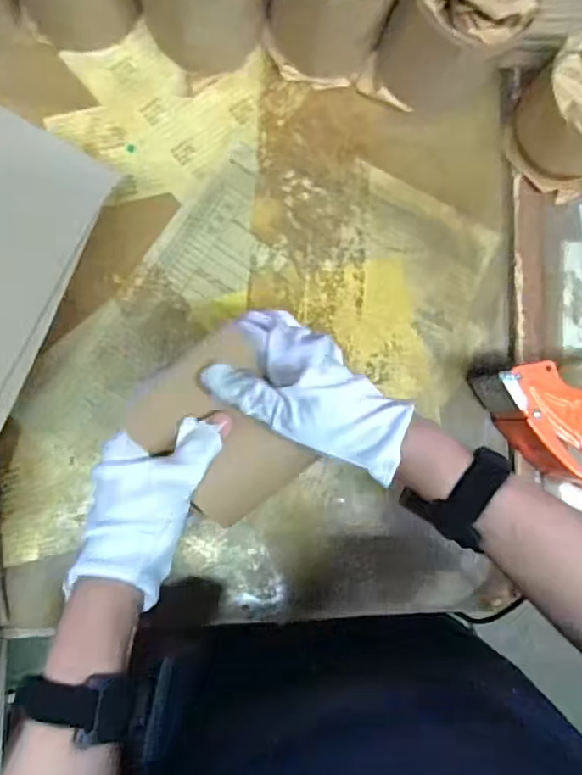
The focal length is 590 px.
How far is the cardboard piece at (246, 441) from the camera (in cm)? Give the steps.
Edges: (173, 363), (276, 493)
Real span ≈ 11.2 cm
Span in pixels = sqrt((276 - 173)^2 + (493 - 363)^2) = 166 px
Distance from the camera = focal length * real span / span in pixels = 590 * 11.2 / 166 = 39.8 cm
